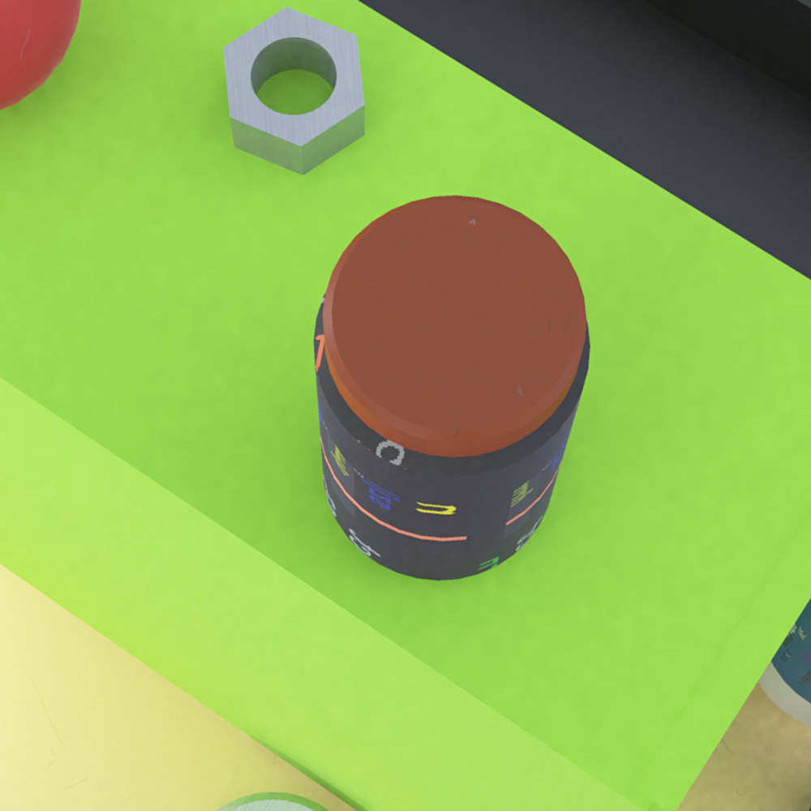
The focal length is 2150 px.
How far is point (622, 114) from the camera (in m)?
0.722
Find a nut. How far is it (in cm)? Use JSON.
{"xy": [288, 52], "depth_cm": 62.8}
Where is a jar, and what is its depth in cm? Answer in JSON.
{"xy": [448, 384], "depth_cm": 47.4}
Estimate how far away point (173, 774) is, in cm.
99.1
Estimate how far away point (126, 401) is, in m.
0.606
